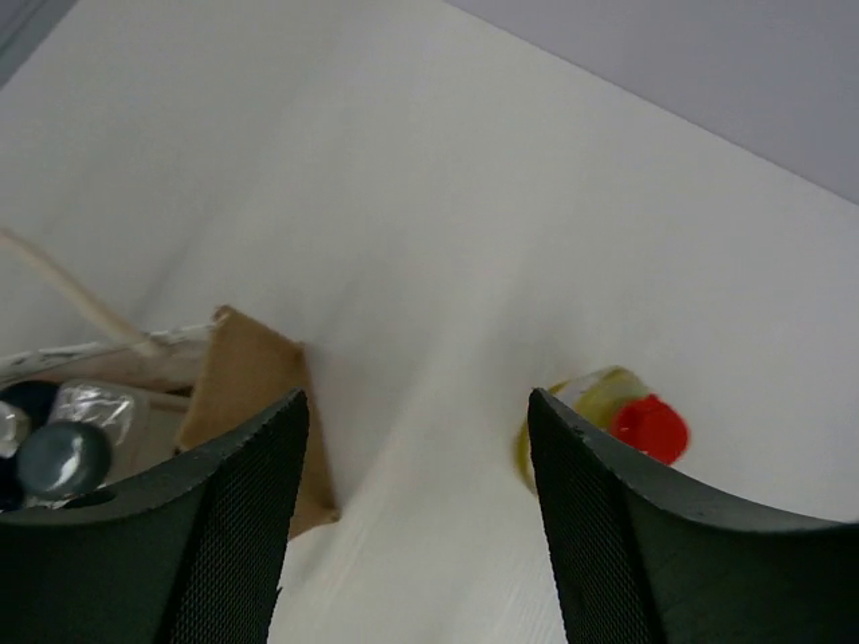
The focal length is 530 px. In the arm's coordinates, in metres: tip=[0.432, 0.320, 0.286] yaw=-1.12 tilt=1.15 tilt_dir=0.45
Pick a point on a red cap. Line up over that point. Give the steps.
Red cap: at (648, 425)
Spot straight below the gripper: (417, 445)
Offset right in the picture: about 0.093 m
Offset up in the picture: about -0.003 m
Picture right, in the arm's axes = (cos(yaw), sin(yaw)) = (cos(-1.12), sin(-1.12)) = (0.436, -0.900)
Picture up, in the arm's axes = (-sin(yaw), cos(yaw)) = (0.900, 0.436)
Move = offset right * picture right + offset up * picture up = 0.093 * (0.436, -0.900) + (-0.003) * (0.900, 0.436) = (0.038, -0.085) m
Goal = tip + move = (0.432, 0.320) + (0.038, -0.085) = (0.470, 0.235) m
Length of the move = sqrt(0.038^2 + (-0.085)^2) = 0.093 m
Lined up already (within 0.02 m)? 0.093 >= 0.02, so no
